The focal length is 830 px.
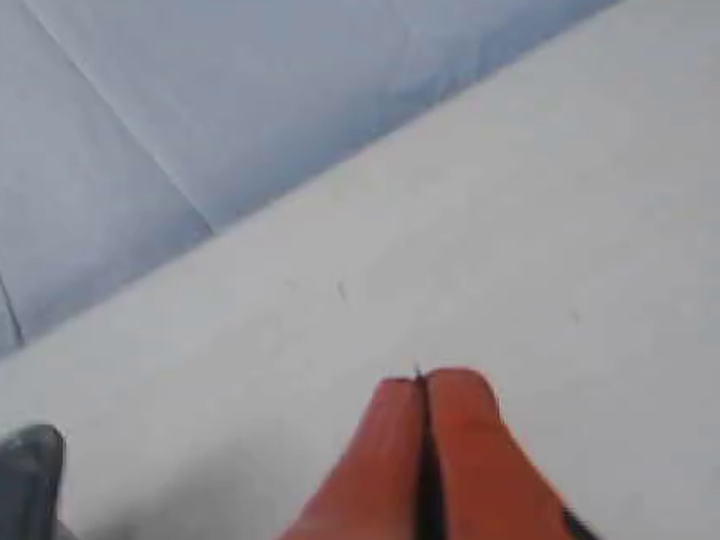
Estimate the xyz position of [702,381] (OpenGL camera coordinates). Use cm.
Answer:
(13.9, -4.5, -33.7)

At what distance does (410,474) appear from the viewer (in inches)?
3.57

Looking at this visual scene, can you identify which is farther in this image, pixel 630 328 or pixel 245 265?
pixel 245 265

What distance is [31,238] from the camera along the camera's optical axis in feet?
2.335

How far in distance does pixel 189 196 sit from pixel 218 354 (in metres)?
0.201

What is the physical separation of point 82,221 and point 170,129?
10.8 centimetres

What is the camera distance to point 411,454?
9.4cm

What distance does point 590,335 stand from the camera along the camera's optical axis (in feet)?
1.280

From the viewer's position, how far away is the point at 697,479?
1.007ft

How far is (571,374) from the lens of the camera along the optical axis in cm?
37.9

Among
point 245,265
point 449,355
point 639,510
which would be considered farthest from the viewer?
point 245,265

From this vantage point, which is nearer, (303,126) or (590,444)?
(590,444)

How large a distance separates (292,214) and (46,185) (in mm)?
201

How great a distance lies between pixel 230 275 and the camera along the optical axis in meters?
0.637

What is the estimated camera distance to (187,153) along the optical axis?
0.694m

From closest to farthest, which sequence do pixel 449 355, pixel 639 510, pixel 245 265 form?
pixel 639 510 → pixel 449 355 → pixel 245 265

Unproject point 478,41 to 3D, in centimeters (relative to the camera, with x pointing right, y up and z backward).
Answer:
(9.8, 19.0, -68.0)

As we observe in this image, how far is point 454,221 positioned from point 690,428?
234 millimetres

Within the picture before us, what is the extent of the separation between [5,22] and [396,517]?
2.087ft

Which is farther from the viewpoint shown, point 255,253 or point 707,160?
point 255,253

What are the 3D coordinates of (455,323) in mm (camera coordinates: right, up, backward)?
(52, -29, -450)

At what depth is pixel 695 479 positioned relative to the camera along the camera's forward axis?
0.307 meters

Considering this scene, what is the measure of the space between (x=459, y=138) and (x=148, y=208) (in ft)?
0.892
